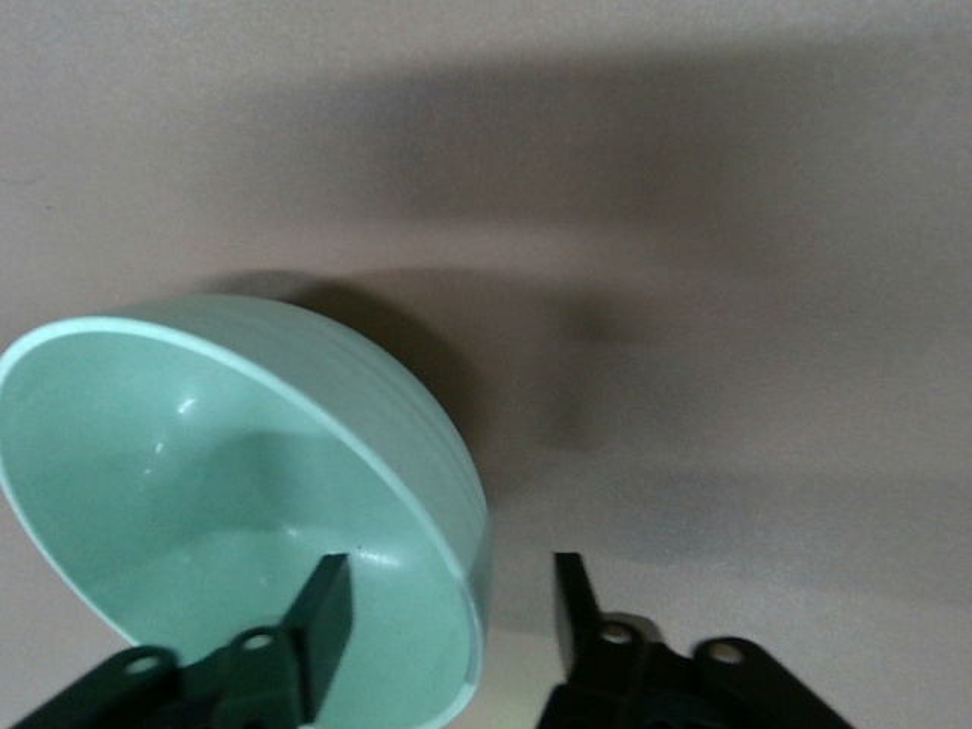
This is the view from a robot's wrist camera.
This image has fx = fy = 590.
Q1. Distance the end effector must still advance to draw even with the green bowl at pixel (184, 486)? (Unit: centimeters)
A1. 3.2 cm.

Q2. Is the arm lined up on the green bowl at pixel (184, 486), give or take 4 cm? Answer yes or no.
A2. No.

